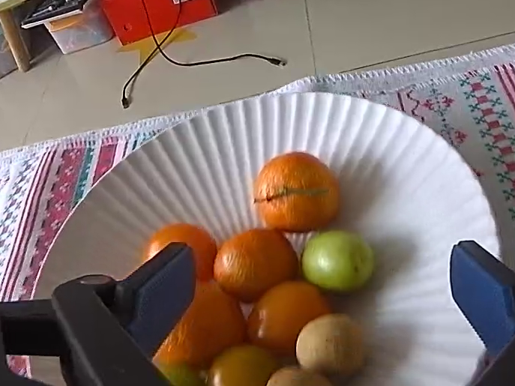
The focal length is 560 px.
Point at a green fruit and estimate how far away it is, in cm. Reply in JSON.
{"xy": [336, 260], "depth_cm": 22.0}
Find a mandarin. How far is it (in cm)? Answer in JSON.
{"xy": [295, 193], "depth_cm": 24.1}
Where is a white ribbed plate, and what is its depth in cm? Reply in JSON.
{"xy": [411, 195], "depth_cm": 24.3}
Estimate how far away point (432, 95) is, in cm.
32.5
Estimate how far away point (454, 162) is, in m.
0.23
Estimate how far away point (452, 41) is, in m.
0.91
